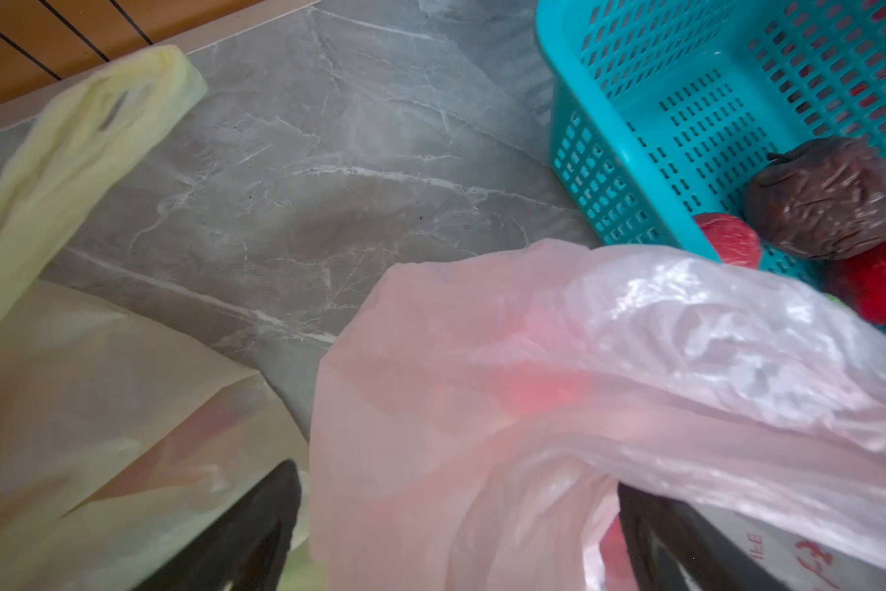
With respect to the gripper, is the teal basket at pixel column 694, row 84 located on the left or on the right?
right
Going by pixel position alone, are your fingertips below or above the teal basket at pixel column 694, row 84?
below
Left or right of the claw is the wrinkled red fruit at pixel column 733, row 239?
right
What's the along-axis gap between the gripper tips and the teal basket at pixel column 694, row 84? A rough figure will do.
27 centimetres
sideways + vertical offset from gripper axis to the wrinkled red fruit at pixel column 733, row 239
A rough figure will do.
17 centimetres to the right, then 2 centimetres up
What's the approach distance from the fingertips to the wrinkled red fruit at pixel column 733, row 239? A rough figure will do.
14 centimetres
